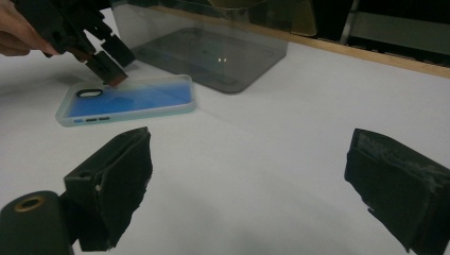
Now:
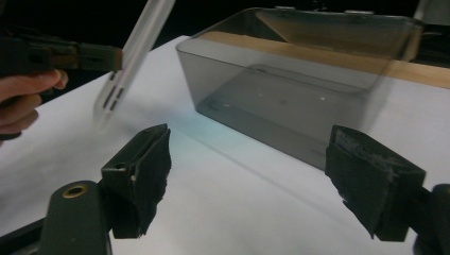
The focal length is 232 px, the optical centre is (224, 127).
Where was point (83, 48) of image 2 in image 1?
moved
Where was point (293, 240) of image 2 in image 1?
[189, 134]
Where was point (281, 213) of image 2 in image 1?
[184, 119]
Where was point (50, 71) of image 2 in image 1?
moved
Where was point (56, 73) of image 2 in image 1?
moved
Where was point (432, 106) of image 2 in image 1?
[317, 60]
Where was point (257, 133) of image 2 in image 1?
[176, 69]
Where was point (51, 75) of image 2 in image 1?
moved
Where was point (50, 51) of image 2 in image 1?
moved
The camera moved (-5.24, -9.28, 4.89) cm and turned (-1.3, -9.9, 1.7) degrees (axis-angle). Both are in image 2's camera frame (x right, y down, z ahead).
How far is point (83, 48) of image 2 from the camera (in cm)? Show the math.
Match in image 1: it moved, so can't triangulate
Estimated depth ≈ 22.7 cm
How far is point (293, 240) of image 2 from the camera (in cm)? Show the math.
Match in image 1: (189, 134)
Lens distortion: small
Corrected for the turn = (189, 134) rotated by (1.3, 9.9, -1.7) degrees = (229, 129)
Shift in y = 129 − 240 = -111 px
Pixels from centre = 129 − 127 = 2 px
Depth = (focal length × move down − pixels from centre × move ahead) ÷ shift = (232 × (-9.28) − 2 × 4.89) ÷ (-111) = (-2152.96 − 9.78) ÷ (-111) = -2162.74 ÷ (-111) = 19.5 cm
